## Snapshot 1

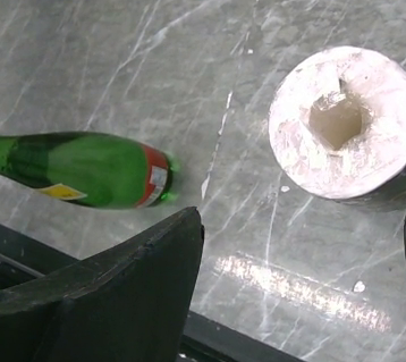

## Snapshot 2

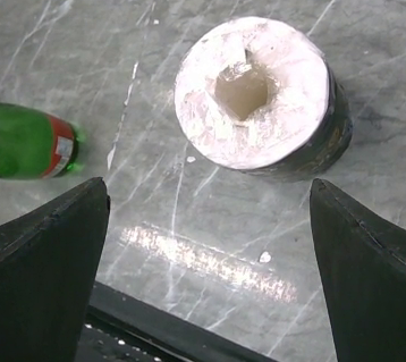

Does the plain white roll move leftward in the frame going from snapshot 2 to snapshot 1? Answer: no
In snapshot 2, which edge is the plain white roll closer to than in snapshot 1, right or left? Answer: left
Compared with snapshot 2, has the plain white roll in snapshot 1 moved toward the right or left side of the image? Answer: right
